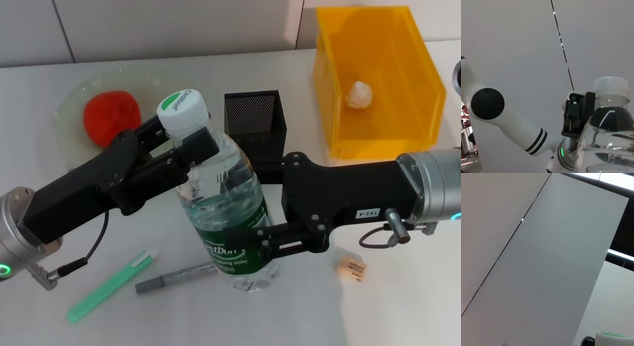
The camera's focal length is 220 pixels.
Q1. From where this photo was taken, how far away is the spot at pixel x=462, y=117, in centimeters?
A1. 453.2 cm

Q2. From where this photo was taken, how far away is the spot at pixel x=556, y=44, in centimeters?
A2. 80.5 cm

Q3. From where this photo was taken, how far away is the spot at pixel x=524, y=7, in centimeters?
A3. 80.4 cm

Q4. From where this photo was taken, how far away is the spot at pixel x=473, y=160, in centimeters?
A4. 372.2 cm

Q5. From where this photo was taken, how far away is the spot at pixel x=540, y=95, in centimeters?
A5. 81.0 cm

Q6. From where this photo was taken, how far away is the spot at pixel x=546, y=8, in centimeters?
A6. 80.3 cm

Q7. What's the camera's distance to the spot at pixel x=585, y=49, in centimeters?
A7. 80.4 cm

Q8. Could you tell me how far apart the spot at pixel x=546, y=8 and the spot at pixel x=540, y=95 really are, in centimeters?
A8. 32.2 cm

